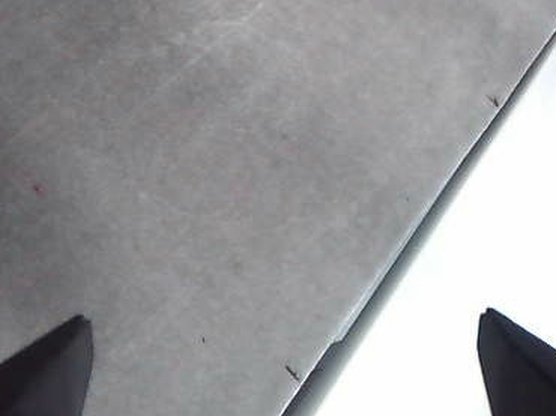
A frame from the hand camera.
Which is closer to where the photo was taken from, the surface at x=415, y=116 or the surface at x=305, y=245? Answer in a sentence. In this photo, of the surface at x=415, y=116 and the surface at x=305, y=245, the one closer to the camera is the surface at x=305, y=245.
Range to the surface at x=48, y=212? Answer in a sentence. The surface at x=48, y=212 has a depth from the camera of 29.1 centimeters.
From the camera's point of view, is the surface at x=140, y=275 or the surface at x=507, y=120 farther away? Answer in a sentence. Of the two, the surface at x=507, y=120 and the surface at x=140, y=275, the farther is the surface at x=507, y=120.
